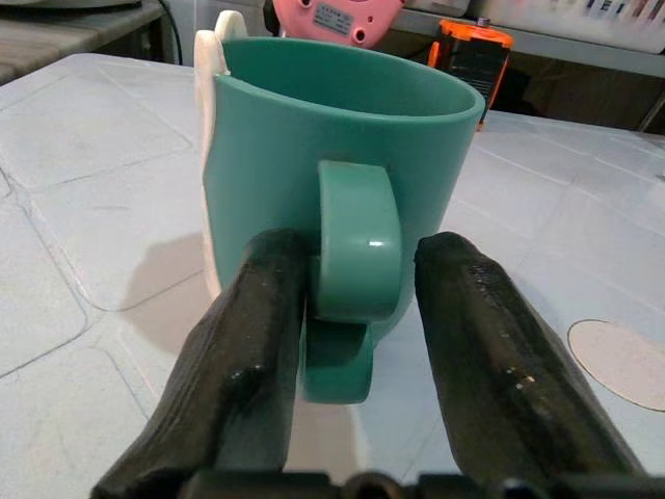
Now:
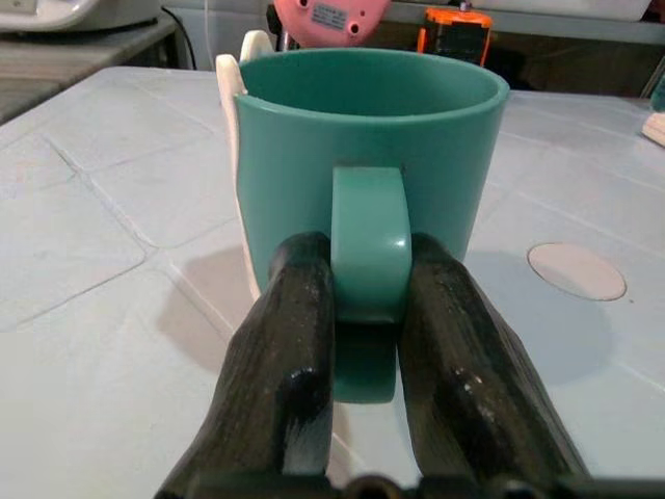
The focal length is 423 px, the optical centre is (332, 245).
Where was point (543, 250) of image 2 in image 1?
[585, 329]
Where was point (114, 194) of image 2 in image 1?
[58, 225]
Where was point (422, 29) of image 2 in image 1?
[435, 42]
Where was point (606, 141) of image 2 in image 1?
[626, 183]
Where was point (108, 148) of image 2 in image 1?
[61, 157]
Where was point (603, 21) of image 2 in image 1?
[622, 50]
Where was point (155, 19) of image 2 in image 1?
[139, 2]
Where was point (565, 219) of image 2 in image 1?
[602, 286]
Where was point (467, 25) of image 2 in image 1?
[486, 43]
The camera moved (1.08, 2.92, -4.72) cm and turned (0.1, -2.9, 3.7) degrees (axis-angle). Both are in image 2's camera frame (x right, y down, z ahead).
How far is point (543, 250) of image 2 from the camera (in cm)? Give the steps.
Match in image 1: (585, 329)
Lens distortion: small
Corrected for the turn = (585, 329) rotated by (-0.1, 2.9, -3.7) degrees = (620, 315)
Disparity in x = 620 − 543 = 77 px
Pixels from centre = 620 − 332 = 288 px
Depth = (focal length × move right − pixels from centre × move ahead) / disparity = (423 × 1.08 − 288 × (-4.72)) / 77 = (456.84 − (-1359.36)) / 77 = 1816.2 / 77 = 23.6 cm
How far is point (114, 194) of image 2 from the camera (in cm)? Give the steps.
Match in image 1: (58, 225)
Lens distortion: small
Corrected for the turn = (58, 225) rotated by (-0.1, 2.9, -3.7) degrees = (87, 243)
Disparity in y = 243 − 194 = 49 px
Pixels from centre = 243 − 245 = -2 px
Depth = (focal length × move down − pixels from centre × move ahead) / disparity = (423 × 2.92 − (-2) × (-4.72)) / 49 = (1235.16 − 9.44) / 49 = 1225.72 / 49 = 25.0 cm
